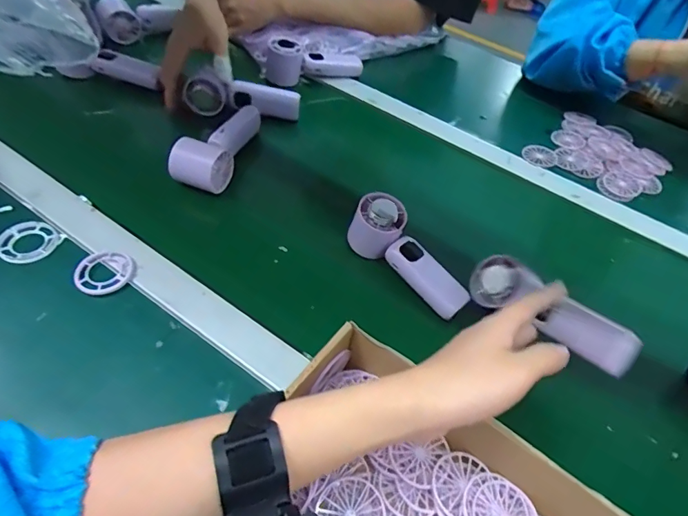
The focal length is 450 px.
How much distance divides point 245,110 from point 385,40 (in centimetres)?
34.1

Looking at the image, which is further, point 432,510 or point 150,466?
point 432,510

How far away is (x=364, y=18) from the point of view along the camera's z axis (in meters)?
0.828

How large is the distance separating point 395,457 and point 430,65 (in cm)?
79.9

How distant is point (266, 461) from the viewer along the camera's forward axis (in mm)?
237

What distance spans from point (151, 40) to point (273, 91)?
316mm

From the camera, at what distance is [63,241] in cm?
47.4

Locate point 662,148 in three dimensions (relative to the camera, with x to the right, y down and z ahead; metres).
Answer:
(0.598, -0.205, 0.817)

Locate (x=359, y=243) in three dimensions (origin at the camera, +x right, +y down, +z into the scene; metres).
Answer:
(0.018, -0.015, 0.494)

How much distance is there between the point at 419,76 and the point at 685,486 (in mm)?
782

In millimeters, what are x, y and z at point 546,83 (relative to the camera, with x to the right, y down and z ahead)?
(356, -305, 772)

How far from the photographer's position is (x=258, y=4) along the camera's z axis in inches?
29.37

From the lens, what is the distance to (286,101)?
65.7cm

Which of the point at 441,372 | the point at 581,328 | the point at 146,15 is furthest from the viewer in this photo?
the point at 146,15

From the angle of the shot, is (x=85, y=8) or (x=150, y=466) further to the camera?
(x=85, y=8)

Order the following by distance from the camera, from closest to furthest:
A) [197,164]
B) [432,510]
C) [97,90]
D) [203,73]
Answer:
[432,510], [197,164], [203,73], [97,90]

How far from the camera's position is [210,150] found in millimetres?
522

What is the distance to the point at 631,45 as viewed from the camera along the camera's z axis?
2.173 feet

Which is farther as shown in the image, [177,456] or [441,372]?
[441,372]

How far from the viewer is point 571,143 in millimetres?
686

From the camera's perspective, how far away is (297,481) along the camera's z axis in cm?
25.5

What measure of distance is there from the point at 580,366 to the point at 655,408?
8.7 cm

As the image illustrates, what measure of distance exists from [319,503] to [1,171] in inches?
21.30
